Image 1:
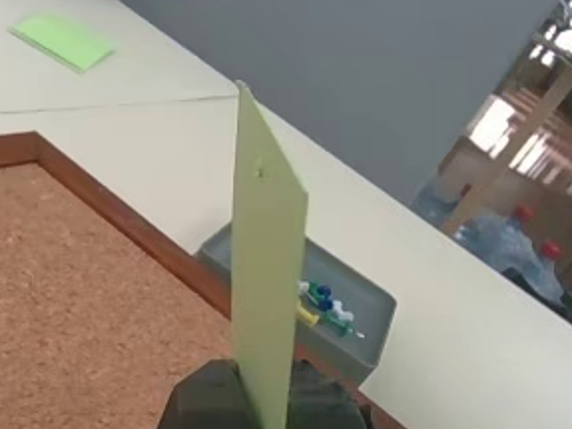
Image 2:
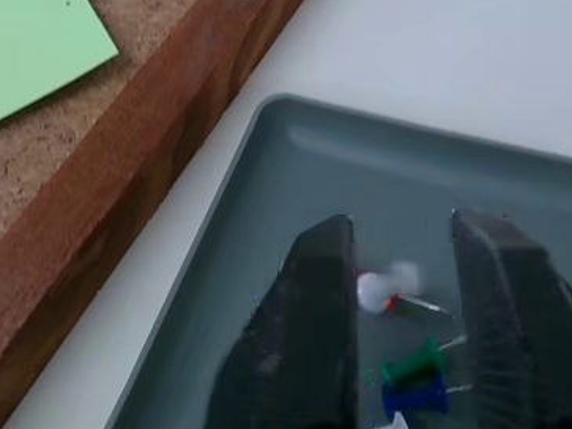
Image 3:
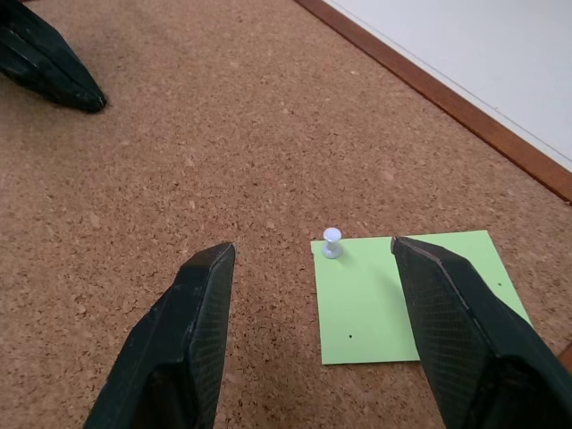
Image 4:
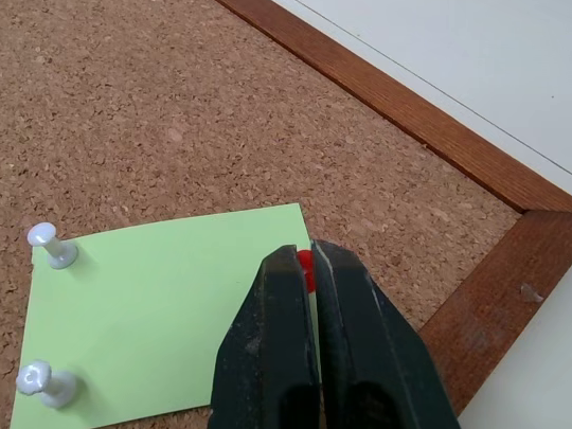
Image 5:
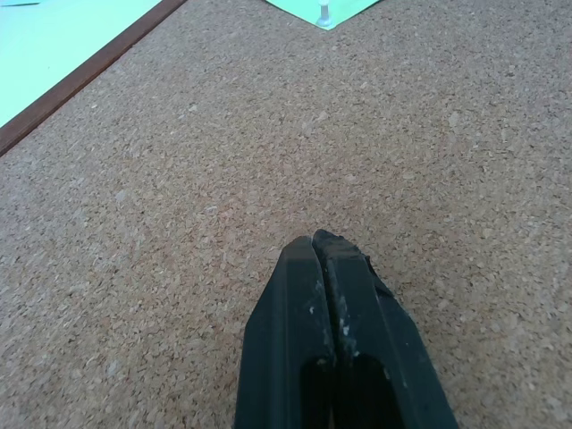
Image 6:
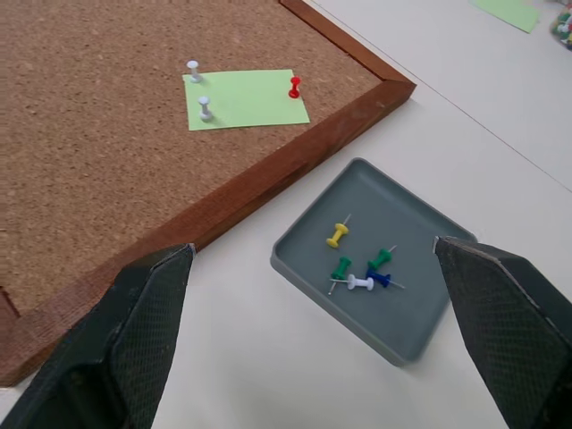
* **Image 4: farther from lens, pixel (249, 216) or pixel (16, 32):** pixel (16, 32)
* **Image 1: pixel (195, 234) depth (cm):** 36.2
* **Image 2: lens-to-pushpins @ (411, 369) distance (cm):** 12.6
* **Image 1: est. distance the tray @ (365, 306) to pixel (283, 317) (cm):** 33.0
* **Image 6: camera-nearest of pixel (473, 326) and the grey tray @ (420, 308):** pixel (473, 326)
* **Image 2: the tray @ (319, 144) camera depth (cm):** 15.5
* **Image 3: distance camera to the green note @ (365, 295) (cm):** 13.4
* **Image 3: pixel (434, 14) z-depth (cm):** 29.3
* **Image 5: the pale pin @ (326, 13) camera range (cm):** 18.7
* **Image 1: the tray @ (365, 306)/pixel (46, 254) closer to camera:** pixel (46, 254)
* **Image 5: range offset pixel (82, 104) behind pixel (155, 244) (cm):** 6.3
